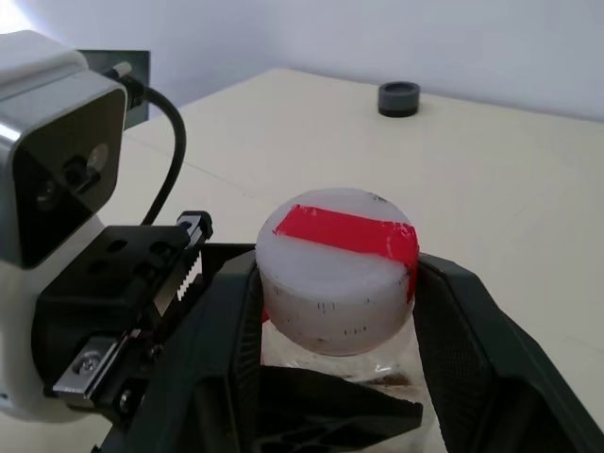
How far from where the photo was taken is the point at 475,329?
64 mm

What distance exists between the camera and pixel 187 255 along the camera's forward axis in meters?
0.14

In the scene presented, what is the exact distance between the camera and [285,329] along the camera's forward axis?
0.292ft

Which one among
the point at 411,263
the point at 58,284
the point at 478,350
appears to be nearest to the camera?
the point at 478,350

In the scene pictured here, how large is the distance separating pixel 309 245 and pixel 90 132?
0.07m

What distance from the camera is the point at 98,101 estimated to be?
0.315 feet

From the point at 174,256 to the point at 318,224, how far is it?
0.197 ft

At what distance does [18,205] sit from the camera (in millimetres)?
84

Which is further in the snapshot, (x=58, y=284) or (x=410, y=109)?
(x=410, y=109)

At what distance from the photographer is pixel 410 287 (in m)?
0.08

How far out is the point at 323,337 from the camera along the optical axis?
0.278ft

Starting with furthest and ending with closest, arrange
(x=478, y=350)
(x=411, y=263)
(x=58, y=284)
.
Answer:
(x=58, y=284) > (x=411, y=263) > (x=478, y=350)

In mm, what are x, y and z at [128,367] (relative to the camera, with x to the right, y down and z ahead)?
(-45, 38, 99)

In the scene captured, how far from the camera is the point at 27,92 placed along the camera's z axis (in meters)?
0.09

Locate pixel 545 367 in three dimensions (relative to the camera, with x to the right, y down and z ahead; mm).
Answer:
(41, 23, 61)

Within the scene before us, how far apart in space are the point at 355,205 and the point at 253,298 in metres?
0.04

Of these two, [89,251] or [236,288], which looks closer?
[236,288]

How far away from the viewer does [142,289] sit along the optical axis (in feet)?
0.37

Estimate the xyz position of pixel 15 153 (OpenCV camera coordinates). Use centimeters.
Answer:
(-5.9, -1.5, 7.7)

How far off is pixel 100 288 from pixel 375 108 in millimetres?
570

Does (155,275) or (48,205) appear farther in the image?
(155,275)

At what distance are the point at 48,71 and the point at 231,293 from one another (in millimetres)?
74

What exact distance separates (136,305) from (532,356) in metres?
0.10
